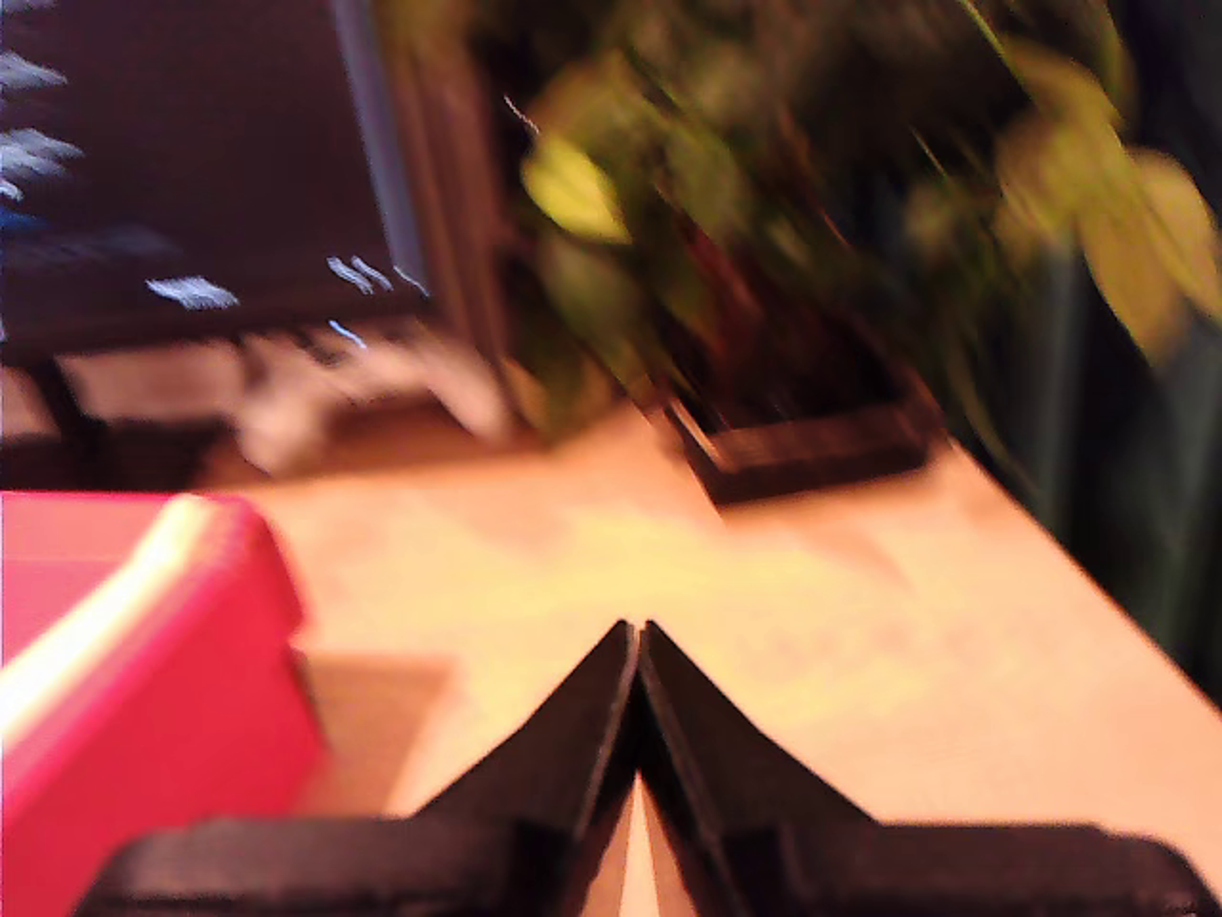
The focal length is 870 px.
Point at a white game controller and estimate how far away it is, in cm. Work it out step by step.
Pixel: (281, 421)
Edge pixels: (236, 411), (490, 372)
Span in the image = √((490 − 236)² + (411 − 372)²) = 257 px
Physical span ≈ 16.1 cm
Distance from the camera = focal length × physical span / span in the image = 870 × 16.1 / 257 = 54.5 cm
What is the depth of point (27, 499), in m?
0.290
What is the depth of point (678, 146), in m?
0.366
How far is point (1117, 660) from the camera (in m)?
0.335
